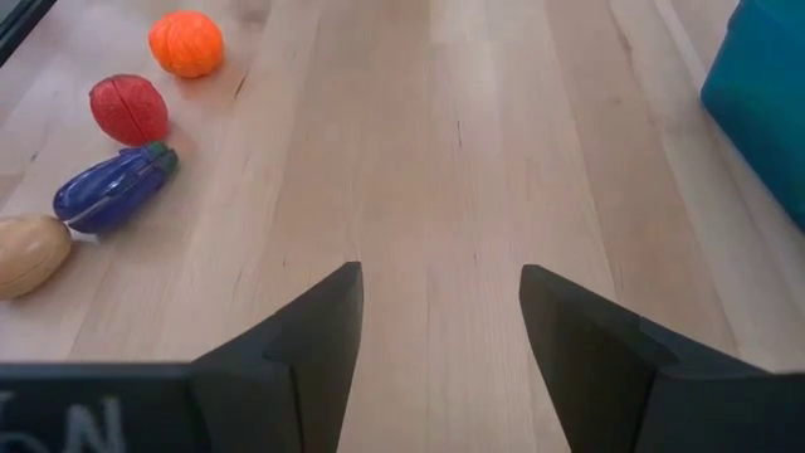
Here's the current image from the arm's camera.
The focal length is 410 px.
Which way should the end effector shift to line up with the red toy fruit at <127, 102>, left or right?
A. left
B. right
A
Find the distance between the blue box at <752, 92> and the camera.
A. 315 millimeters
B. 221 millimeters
B
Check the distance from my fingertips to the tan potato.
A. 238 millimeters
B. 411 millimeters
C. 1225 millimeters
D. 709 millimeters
A
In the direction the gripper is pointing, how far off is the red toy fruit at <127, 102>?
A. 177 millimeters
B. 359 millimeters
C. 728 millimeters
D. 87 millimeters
A
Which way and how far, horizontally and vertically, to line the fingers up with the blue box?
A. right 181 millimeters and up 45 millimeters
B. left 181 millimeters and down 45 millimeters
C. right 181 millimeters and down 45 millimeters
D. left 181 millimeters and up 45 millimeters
A
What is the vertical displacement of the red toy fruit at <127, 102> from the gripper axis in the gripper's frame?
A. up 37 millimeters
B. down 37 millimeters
A
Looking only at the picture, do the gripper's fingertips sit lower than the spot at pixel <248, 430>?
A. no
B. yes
A
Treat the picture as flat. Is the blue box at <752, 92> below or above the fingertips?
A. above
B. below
A
